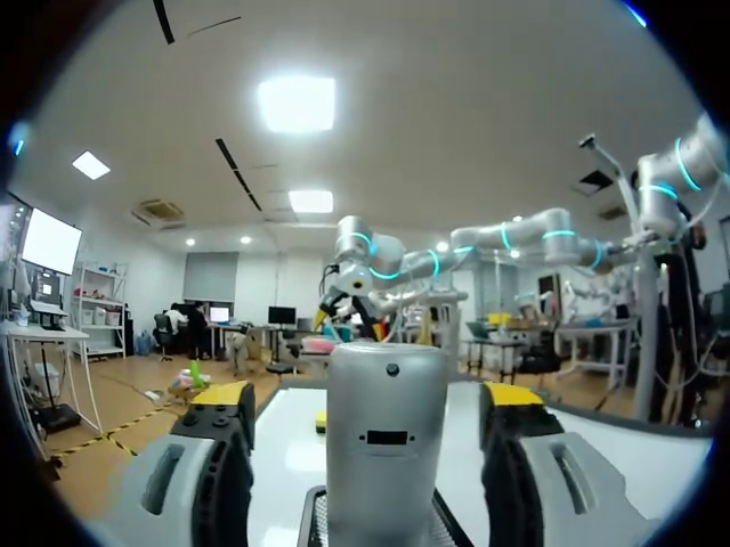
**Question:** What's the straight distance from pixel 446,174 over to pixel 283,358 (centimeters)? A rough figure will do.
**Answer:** 401

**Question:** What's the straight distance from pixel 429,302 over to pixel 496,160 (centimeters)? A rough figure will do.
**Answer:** 181

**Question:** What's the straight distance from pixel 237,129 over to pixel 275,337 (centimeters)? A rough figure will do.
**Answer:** 351

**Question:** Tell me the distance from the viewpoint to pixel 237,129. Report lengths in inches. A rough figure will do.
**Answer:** 67

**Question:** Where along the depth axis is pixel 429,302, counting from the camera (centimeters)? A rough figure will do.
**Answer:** 215

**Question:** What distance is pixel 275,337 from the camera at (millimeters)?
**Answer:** 4130

